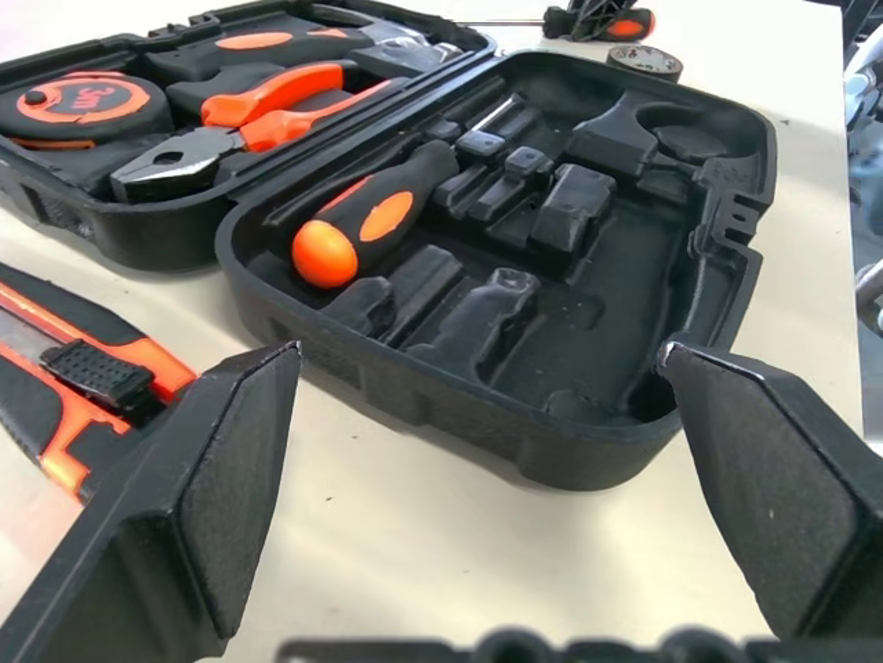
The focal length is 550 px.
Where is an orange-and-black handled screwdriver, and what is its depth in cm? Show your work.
Location: (353, 231)
Edges: (355, 184), (397, 240)
Span in pixels = √((397 − 355)² + (240 − 184)²) = 70 px
Physical span ≈ 2.3 cm
Depth = focal length × physical span ÷ span in pixels = 550 × 2.3 ÷ 70 = 18.1 cm
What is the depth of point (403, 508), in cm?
13.0
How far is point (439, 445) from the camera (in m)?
0.145
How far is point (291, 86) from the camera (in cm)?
23.6
